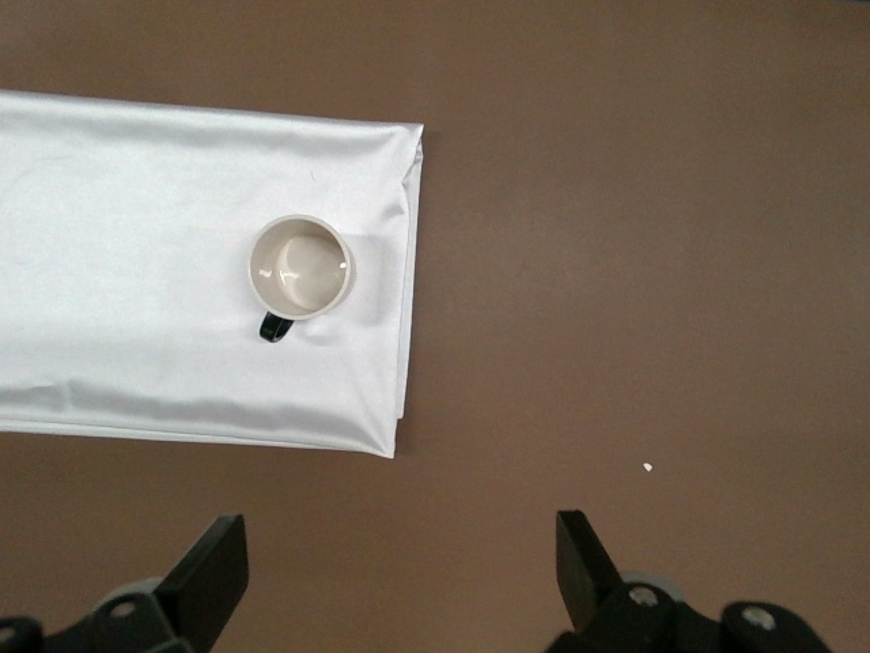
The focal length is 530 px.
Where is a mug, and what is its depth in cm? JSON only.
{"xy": [301, 268], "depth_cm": 55.6}
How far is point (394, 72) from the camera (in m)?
0.55
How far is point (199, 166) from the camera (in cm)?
54.4
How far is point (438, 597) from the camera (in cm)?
58.9
